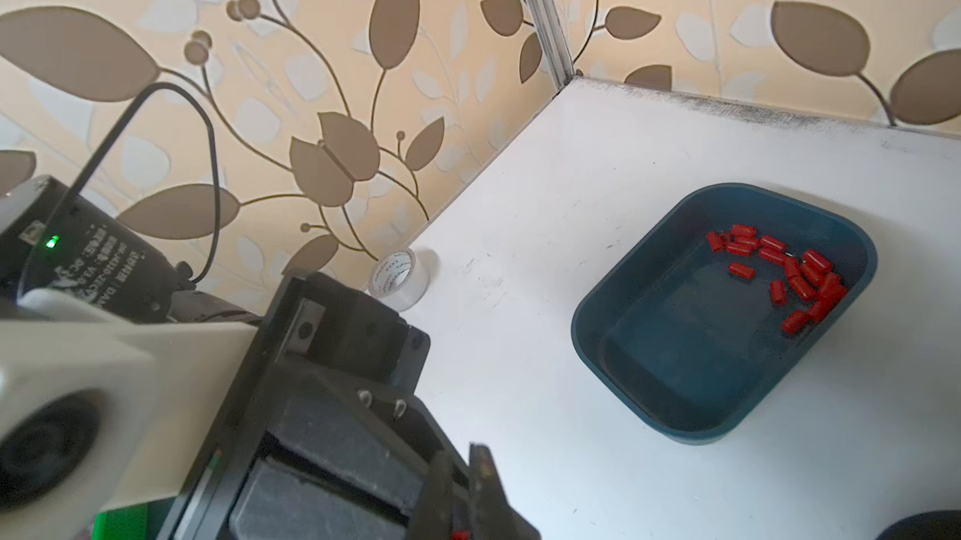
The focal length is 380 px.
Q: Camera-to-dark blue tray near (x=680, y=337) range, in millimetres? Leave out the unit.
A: 410
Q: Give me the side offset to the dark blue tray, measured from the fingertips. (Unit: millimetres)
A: 237 to the right
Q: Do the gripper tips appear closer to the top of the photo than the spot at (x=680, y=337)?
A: no
